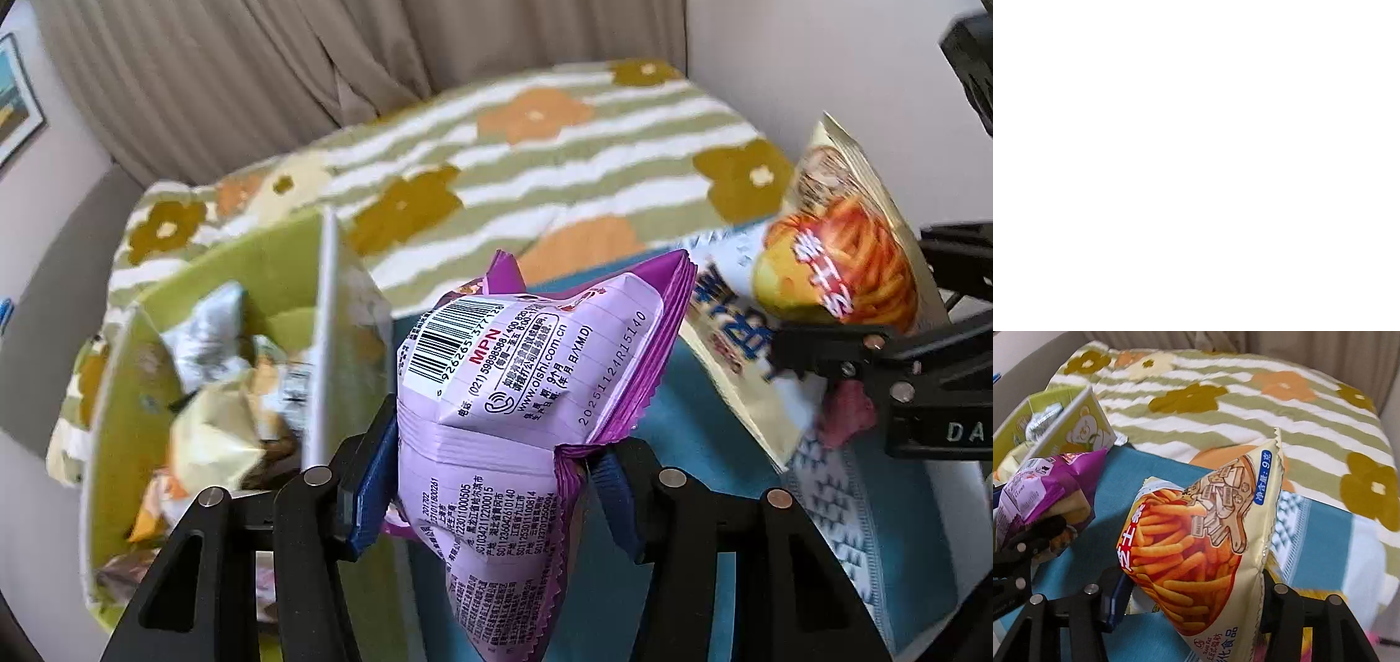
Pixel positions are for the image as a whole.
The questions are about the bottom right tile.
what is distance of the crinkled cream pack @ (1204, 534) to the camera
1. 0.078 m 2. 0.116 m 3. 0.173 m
1

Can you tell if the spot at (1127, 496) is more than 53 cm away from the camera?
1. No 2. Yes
1

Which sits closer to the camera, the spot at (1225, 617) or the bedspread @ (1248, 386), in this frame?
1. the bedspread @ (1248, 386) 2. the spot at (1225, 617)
2

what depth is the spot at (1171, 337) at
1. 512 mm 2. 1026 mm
2

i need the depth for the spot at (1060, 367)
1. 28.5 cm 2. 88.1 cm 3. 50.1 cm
2

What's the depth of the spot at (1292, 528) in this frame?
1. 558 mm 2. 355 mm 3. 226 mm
3

